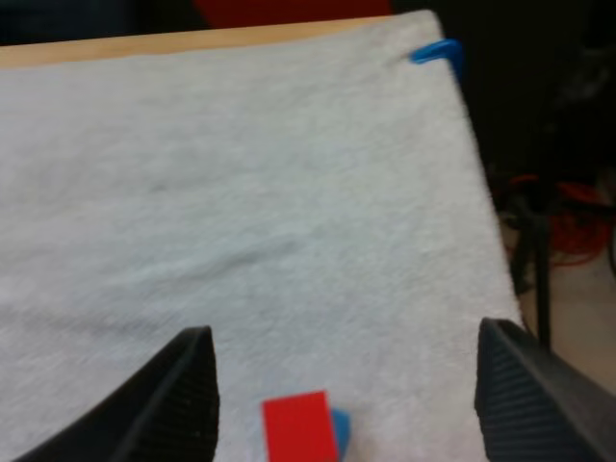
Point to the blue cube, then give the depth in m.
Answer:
[340, 425], 0.366 m

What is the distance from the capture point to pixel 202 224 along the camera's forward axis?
1.657 feet

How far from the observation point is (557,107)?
2.563 ft

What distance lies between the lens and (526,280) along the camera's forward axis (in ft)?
3.396

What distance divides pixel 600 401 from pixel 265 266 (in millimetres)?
401

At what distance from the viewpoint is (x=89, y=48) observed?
25.31 inches

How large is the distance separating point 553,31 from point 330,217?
0.664 metres

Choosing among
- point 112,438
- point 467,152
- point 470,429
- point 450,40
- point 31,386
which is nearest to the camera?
point 112,438

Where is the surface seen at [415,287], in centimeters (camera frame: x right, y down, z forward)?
(7.9, 3.7, 46.2)

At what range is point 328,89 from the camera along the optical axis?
59.3cm

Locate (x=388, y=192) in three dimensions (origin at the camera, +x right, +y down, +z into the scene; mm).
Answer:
(65, -42, 516)

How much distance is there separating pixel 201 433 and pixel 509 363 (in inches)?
2.25

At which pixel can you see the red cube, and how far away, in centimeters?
(299, 427), 33.2 centimeters

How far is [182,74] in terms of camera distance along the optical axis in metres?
0.614

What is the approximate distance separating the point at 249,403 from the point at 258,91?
12.62 inches

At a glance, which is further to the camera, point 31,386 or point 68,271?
point 68,271

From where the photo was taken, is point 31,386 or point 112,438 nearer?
point 112,438

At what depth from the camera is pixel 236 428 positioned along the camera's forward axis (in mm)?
407

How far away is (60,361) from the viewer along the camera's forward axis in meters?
0.440
